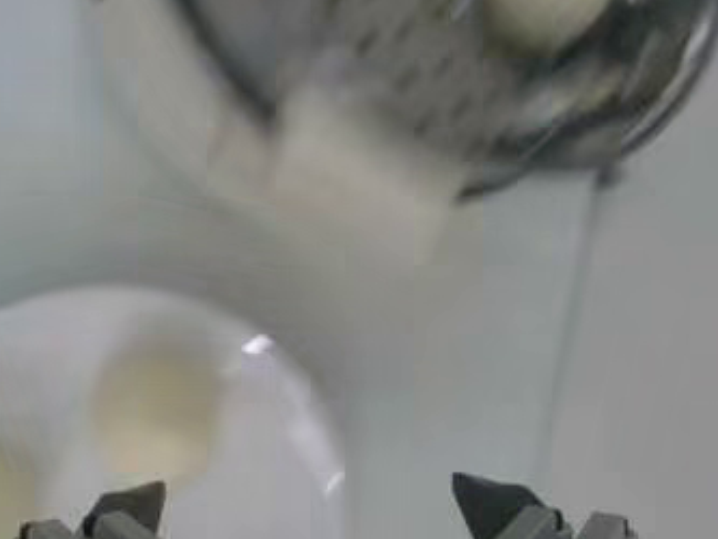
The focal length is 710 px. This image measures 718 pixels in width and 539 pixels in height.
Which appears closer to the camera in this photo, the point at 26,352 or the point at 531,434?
the point at 26,352

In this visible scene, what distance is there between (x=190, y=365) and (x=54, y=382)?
3.18 inches

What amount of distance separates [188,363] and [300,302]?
94 millimetres

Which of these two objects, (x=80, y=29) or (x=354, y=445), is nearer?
(x=80, y=29)

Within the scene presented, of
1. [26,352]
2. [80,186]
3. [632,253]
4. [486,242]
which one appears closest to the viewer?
[26,352]

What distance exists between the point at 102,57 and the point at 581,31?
0.271 metres

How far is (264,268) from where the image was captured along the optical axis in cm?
47.3

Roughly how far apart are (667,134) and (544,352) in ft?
0.814

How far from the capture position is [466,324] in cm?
56.3

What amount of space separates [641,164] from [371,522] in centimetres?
40.3

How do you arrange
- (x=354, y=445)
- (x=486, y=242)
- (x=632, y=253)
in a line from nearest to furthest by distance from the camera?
1. (x=354, y=445)
2. (x=486, y=242)
3. (x=632, y=253)

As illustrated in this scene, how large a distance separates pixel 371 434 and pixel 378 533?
7.3 centimetres

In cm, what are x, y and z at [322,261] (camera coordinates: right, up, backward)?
(-2.7, 0.5, -49.7)

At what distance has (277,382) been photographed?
0.449 m

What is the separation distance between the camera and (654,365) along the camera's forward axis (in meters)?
0.673

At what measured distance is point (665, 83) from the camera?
374mm

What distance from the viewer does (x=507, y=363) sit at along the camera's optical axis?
1.911ft

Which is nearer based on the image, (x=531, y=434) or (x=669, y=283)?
(x=531, y=434)

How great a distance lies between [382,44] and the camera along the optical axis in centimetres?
35.3

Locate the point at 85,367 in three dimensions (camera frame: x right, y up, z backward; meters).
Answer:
(-0.159, -0.057, -0.395)

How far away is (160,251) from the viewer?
0.435 metres

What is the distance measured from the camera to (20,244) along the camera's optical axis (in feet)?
1.282

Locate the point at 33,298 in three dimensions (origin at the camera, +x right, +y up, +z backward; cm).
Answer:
(-17.7, -1.5, -36.8)
